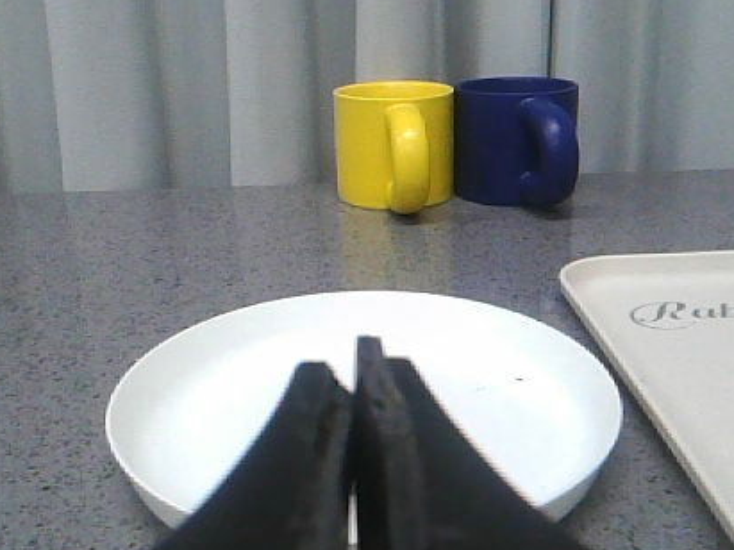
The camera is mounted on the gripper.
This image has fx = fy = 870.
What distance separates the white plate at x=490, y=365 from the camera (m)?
About 0.381 metres
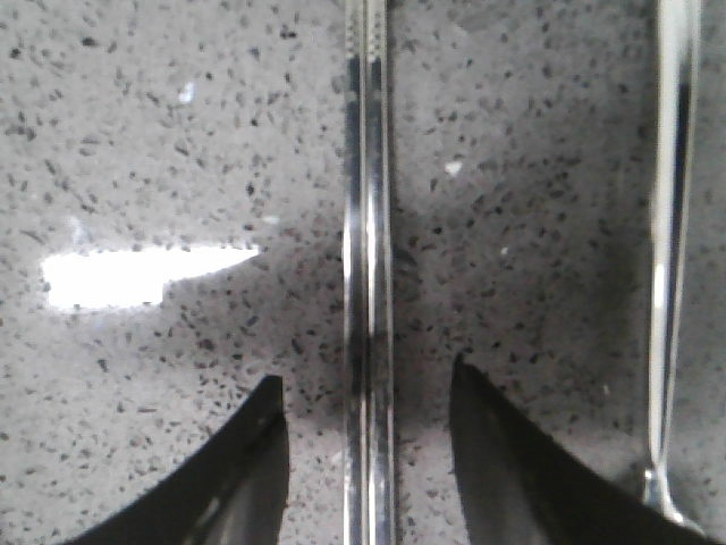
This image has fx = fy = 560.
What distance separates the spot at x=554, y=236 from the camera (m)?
About 0.124 metres
